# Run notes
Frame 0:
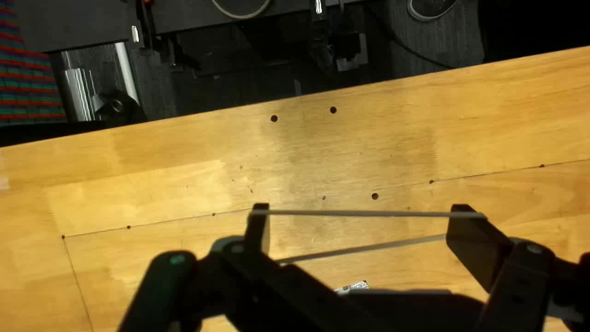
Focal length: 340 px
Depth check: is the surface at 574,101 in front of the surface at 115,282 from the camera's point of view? yes
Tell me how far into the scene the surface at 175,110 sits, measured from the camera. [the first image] about 1271mm
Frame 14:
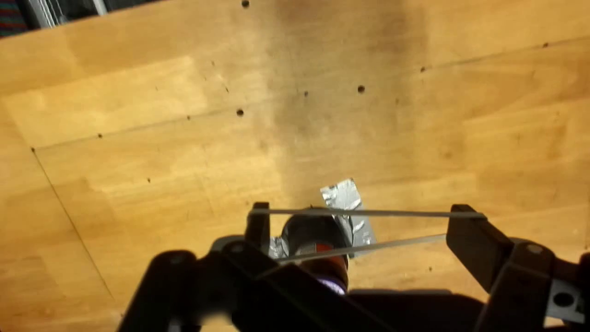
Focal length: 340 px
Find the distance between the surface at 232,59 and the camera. about 419mm
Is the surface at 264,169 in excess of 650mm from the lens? no
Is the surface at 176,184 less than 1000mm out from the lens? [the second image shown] yes
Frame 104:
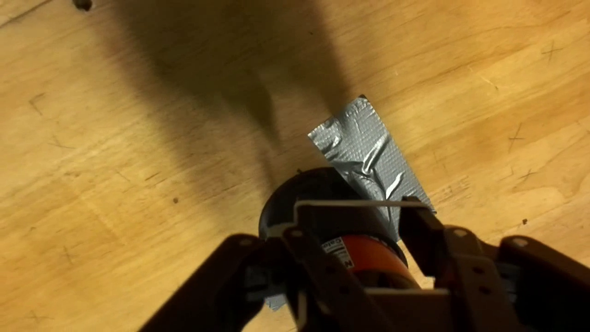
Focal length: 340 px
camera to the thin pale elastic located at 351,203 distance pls about 229mm
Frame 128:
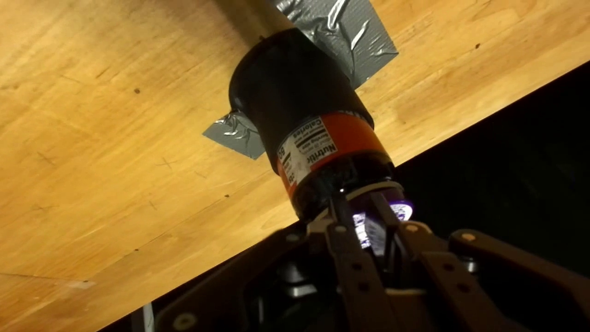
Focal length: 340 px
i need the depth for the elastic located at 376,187 about 183mm
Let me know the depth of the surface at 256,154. about 335mm
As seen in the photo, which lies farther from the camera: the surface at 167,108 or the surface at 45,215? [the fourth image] the surface at 45,215
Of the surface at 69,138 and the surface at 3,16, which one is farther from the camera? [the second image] the surface at 3,16
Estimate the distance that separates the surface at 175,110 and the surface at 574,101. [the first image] about 1177mm
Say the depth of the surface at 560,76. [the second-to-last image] about 251mm
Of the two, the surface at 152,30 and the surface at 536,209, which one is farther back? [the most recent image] the surface at 536,209
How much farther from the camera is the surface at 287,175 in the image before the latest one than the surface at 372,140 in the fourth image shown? 45mm
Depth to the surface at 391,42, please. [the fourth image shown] about 278mm
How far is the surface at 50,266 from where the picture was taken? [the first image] about 512mm
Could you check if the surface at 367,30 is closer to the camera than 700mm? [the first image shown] no
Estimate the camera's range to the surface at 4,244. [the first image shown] about 511mm
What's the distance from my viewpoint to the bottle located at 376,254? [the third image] about 184mm
